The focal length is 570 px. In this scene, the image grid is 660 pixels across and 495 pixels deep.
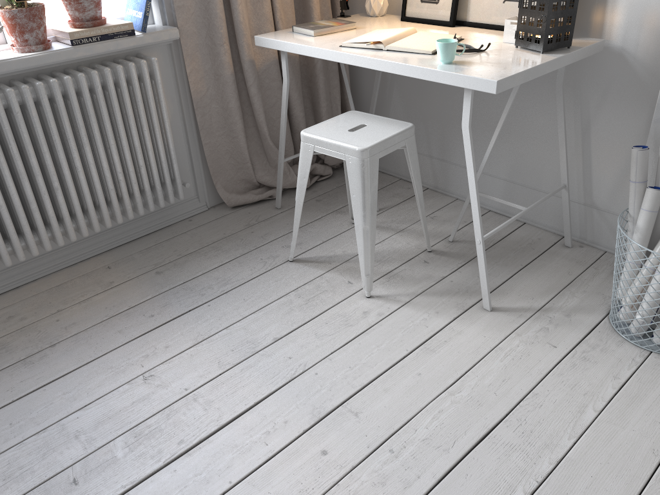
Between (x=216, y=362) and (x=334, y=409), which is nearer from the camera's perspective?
(x=334, y=409)

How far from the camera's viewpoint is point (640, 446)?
1437 millimetres

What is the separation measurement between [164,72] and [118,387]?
1.30 metres

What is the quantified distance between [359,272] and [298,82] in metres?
0.99

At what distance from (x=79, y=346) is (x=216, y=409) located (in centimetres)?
58

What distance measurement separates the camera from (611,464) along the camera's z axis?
4.58 feet

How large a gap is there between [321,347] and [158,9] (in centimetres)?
147

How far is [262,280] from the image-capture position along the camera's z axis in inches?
84.8

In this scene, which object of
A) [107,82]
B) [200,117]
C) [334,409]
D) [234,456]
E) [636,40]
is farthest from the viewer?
[200,117]

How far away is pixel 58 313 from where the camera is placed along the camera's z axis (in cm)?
203

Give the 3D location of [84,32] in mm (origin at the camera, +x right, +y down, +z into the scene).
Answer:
(-859, -744, 1996)

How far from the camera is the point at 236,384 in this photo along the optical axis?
1.69 m

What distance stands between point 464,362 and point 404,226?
860 mm

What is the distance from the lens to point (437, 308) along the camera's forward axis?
1.96 meters

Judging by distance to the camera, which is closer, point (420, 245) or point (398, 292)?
point (398, 292)

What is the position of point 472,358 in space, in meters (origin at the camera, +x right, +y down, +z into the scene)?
(0.43, 0.34, 1.74)

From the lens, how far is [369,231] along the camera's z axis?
194cm

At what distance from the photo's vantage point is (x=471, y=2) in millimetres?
2157

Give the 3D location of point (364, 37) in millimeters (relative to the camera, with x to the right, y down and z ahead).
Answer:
(123, -744, 2039)

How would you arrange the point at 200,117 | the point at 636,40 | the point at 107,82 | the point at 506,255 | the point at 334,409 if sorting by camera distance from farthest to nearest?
1. the point at 200,117
2. the point at 506,255
3. the point at 107,82
4. the point at 636,40
5. the point at 334,409

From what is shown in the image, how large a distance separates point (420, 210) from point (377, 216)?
42cm

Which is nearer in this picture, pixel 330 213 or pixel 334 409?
pixel 334 409

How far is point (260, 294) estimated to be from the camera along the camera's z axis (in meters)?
2.08
